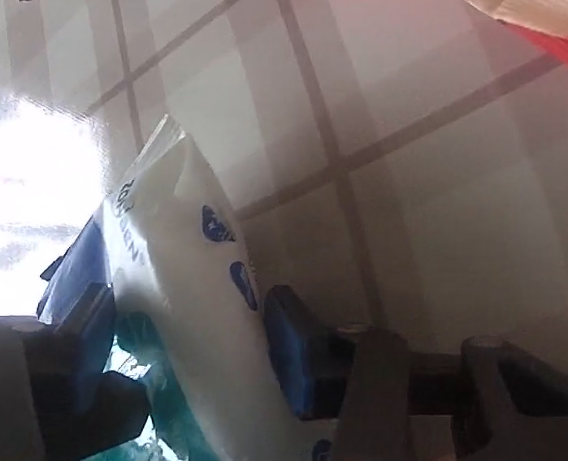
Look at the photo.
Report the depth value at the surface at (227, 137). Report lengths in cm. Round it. 20 cm
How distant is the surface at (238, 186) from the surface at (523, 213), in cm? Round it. 9 cm
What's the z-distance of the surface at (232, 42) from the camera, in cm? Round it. 20 cm
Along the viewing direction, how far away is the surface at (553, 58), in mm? 134 mm
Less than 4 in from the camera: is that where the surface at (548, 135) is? nope
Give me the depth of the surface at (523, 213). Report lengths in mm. 139 mm
